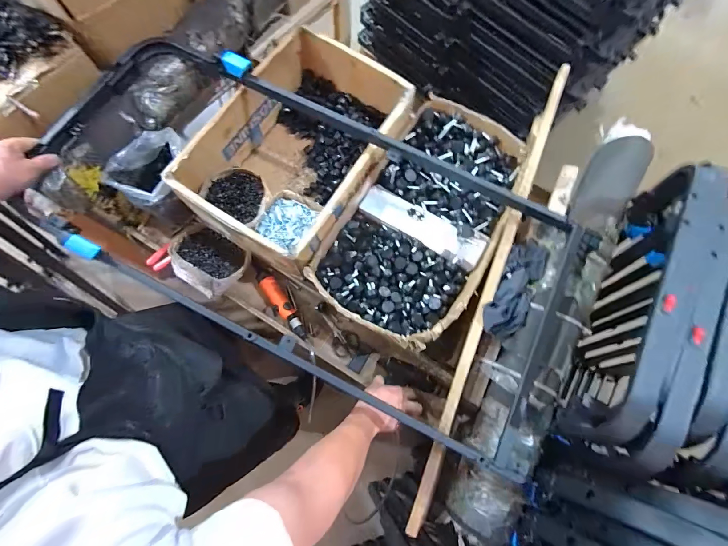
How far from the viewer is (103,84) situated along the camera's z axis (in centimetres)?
69.8

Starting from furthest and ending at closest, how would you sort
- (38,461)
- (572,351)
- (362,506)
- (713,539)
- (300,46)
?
(362,506) → (300,46) → (572,351) → (713,539) → (38,461)

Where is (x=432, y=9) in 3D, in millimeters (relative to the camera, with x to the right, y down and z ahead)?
(273, -1056, 1307)

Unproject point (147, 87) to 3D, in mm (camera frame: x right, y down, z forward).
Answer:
(-486, -417, 735)

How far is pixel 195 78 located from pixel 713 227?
1071 mm

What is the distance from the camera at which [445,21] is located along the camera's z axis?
4.149 ft

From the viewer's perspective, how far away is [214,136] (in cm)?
76.7

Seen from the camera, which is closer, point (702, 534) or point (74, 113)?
point (702, 534)

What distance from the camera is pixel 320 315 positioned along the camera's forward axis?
816 millimetres

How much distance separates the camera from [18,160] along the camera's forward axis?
0.591 metres

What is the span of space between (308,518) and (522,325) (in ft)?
1.613

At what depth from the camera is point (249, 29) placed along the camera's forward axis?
2.876 feet

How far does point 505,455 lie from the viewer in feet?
1.699

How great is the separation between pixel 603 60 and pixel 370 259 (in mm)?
1076

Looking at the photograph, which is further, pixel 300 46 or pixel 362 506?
pixel 362 506

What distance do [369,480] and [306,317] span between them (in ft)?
2.903

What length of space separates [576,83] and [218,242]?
1.248 metres

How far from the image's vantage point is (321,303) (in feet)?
2.813

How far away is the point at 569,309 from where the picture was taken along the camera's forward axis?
2.074 ft

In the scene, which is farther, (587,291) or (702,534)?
(587,291)

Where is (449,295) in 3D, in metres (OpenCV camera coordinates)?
(0.194, 0.052, 0.744)

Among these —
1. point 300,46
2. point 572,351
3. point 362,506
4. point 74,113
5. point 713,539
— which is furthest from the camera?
point 362,506

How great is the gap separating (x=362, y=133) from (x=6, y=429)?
674mm
